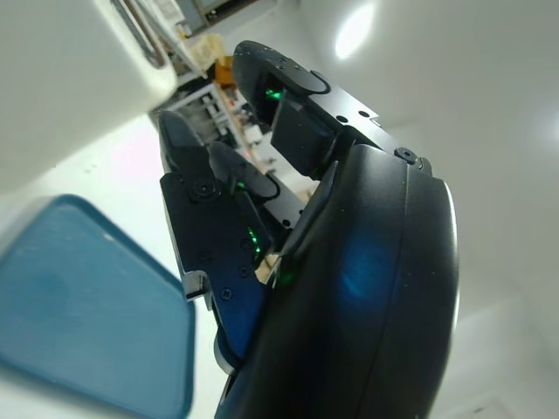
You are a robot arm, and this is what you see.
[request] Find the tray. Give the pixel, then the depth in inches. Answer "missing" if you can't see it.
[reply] [79, 314], 9.1 in
